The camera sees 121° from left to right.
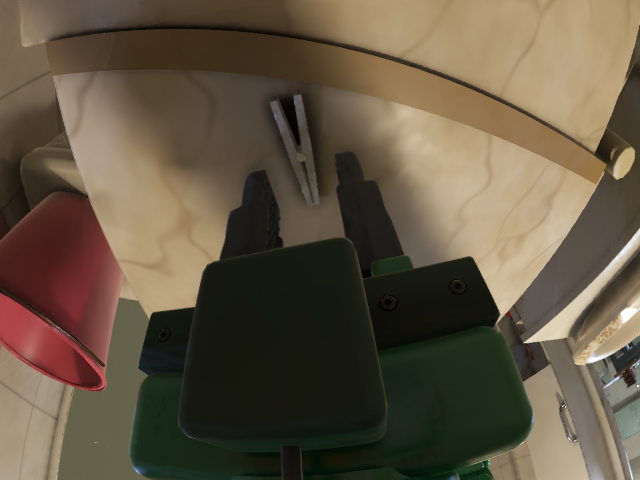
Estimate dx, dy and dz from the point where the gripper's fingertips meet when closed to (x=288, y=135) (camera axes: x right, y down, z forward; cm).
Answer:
(-0.9, -2.7, 0.0)

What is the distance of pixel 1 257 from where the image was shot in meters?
0.241

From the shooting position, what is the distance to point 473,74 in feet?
0.479

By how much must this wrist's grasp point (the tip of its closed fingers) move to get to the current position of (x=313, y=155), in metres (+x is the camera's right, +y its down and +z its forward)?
(0.004, -0.021, 0.021)

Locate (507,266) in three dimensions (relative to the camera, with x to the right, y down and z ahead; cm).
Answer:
(19.6, 2.8, 27.3)

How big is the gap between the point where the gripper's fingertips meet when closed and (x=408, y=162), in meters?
0.073

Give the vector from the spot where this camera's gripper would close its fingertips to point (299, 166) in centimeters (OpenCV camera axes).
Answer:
(-0.4, -1.3, 1.4)

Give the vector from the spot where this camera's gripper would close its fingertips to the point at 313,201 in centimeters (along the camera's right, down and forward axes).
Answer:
(0.3, 0.5, 3.7)

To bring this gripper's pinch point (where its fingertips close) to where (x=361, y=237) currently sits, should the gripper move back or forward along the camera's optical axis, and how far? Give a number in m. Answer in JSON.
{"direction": "back", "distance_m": 0.055}

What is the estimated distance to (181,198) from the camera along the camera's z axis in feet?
0.617

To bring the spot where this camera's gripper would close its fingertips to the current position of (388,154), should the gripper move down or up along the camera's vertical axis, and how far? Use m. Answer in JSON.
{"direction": "up", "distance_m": 0.024}

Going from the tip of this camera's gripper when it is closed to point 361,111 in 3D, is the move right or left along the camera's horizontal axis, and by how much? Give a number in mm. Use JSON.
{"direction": "right", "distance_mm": 31}

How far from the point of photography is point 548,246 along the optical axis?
0.259 meters

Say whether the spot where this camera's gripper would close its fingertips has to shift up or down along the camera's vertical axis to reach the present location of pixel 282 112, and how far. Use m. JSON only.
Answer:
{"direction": "up", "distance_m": 0.038}

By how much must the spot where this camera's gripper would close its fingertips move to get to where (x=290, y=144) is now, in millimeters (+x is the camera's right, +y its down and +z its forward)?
(-9, -23, 4)

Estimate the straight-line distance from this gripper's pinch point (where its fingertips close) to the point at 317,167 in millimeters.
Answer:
32

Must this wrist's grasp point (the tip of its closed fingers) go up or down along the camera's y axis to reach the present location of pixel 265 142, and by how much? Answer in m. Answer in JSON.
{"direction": "up", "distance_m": 0.027}

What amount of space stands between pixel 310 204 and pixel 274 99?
0.231 feet
